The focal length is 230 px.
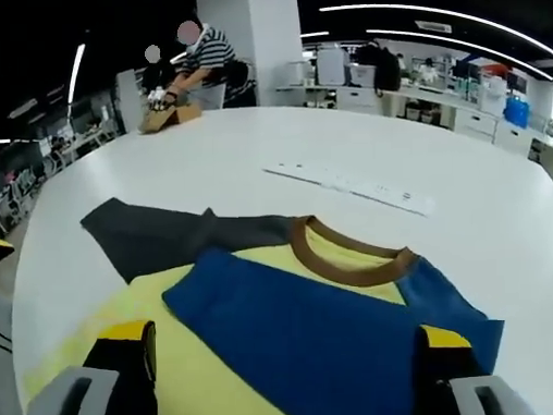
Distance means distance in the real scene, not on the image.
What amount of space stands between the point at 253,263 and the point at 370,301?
11.6cm

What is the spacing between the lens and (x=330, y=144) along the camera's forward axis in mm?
511

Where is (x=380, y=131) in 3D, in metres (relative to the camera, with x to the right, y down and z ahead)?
(0.295, -0.221, 0.588)

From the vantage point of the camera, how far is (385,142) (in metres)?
0.506

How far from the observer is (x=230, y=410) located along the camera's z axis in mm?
103

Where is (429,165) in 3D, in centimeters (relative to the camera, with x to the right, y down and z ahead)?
(30.7, -9.0, 38.6)

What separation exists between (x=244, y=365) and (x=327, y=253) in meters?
0.136

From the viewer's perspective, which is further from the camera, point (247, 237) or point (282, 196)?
point (282, 196)

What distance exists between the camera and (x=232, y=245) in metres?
0.254

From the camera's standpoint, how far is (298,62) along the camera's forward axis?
226.8 centimetres

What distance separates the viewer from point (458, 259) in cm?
19.1

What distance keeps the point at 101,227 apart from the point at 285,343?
0.373 metres

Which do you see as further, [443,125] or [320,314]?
[443,125]

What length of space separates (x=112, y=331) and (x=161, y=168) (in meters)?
0.528

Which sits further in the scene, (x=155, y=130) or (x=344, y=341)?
(x=155, y=130)

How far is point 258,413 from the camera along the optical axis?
100 mm

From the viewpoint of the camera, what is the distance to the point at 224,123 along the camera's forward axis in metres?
0.861

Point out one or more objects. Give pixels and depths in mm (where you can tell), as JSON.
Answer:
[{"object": "white strip", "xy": [347, 185], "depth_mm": 345}, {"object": "brown collar", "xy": [347, 258], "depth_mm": 217}, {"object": "person", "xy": [195, 57]}]
